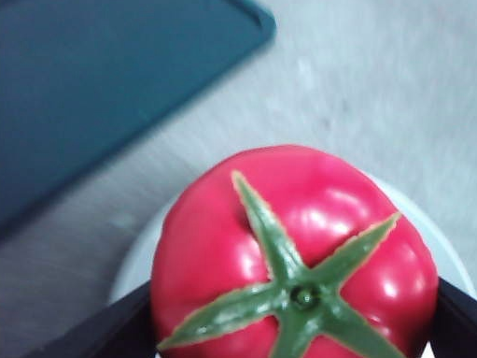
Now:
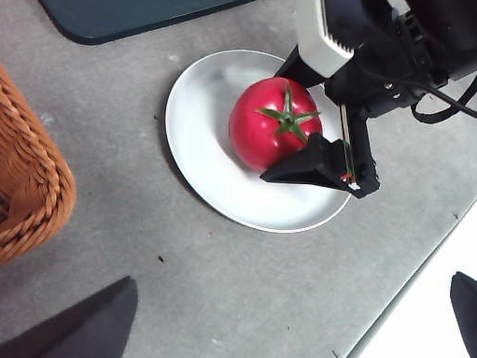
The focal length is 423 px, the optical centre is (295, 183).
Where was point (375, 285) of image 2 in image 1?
out of view
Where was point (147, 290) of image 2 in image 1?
out of view
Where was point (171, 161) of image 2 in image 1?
out of view
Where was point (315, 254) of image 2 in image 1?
out of view
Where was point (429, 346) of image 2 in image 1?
out of view
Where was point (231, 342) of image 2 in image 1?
out of view
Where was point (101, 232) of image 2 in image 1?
out of view
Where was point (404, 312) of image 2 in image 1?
out of view
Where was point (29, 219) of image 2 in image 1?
out of view
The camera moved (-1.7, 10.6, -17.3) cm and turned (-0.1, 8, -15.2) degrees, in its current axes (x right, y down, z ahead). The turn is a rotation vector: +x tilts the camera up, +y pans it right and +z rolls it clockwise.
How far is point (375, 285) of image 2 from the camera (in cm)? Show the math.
Same point in image 1: out of view, so can't triangulate
Depth ≈ 39.1 cm
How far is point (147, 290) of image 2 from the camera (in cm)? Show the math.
Same point in image 1: out of view, so can't triangulate
Depth ≈ 30.4 cm
